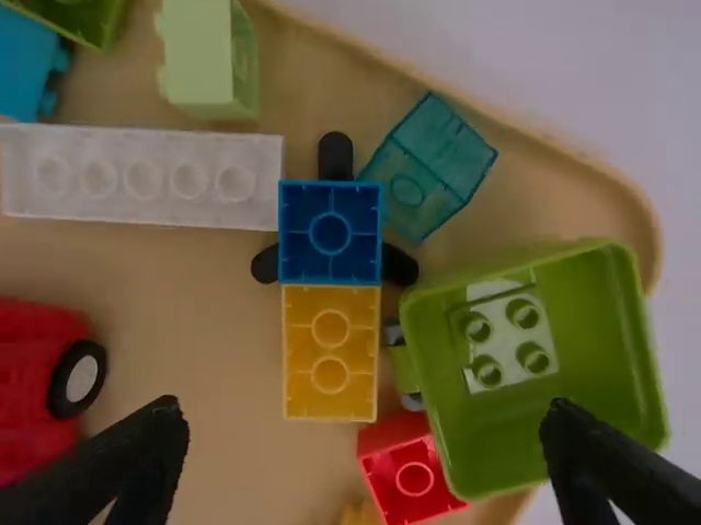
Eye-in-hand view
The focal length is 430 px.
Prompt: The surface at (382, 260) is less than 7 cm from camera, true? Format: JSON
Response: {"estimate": false}

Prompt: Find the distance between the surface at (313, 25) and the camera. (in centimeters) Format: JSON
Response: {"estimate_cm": 14.4}

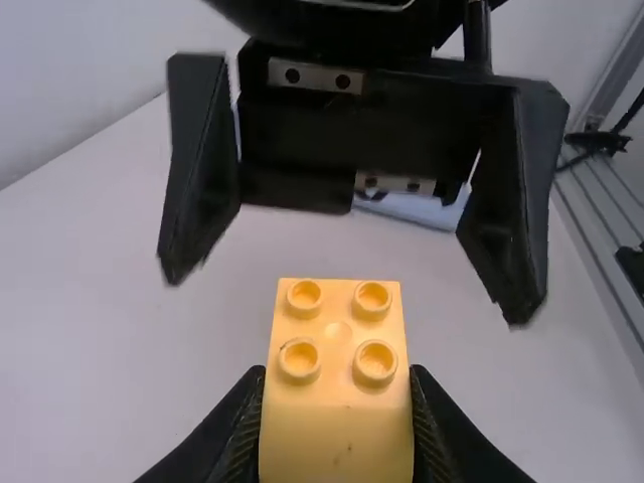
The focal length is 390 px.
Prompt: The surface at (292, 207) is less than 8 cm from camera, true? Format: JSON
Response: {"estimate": false}

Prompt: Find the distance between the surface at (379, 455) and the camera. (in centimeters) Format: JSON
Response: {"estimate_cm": 8.0}

